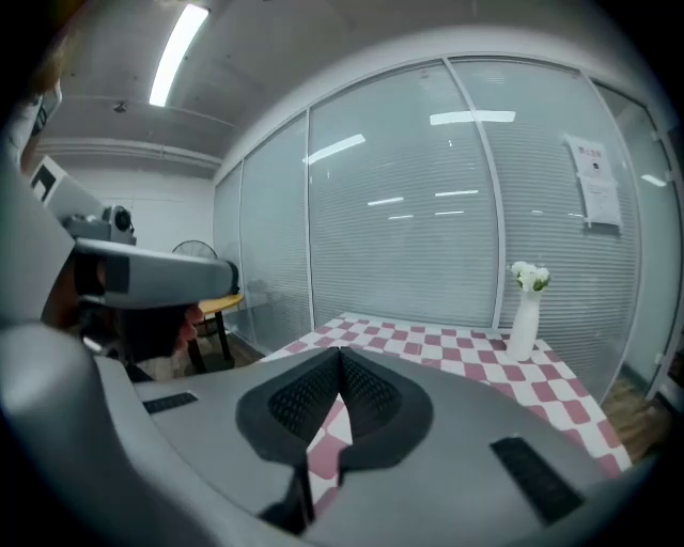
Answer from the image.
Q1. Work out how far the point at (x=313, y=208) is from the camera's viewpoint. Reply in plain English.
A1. The point at (x=313, y=208) lies at roughly 103.7 cm from the camera.

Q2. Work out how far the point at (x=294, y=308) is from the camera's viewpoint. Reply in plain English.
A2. The point at (x=294, y=308) lies at roughly 123.1 cm from the camera.

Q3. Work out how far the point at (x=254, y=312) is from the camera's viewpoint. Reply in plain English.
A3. The point at (x=254, y=312) lies at roughly 162.0 cm from the camera.

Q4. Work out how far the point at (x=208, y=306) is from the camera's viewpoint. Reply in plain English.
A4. The point at (x=208, y=306) lies at roughly 106.4 cm from the camera.

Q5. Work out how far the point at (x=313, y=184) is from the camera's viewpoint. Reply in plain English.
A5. The point at (x=313, y=184) lies at roughly 102.1 cm from the camera.

